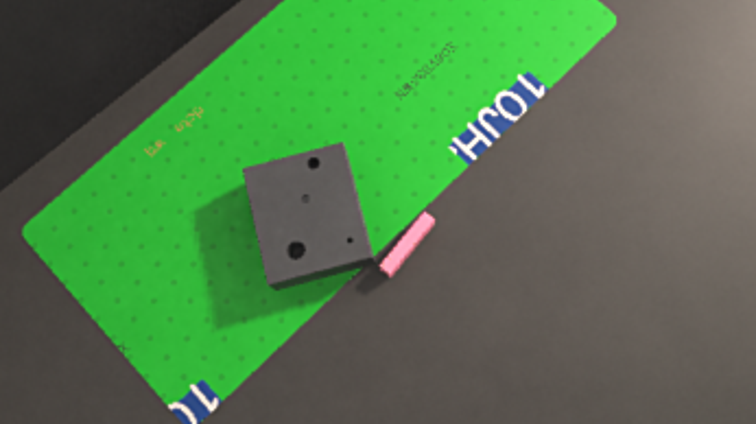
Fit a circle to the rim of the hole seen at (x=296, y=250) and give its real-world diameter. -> 1.3 cm
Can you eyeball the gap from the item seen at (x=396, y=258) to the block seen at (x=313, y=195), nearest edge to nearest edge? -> 0.5 cm
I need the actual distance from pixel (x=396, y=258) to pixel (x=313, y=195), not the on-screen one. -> 7.5 cm
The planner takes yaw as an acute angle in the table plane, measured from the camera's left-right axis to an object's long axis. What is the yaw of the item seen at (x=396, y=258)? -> 50 deg
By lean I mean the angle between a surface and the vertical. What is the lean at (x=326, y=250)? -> 90 deg
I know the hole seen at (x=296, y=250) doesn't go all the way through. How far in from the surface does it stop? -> 2.0 cm
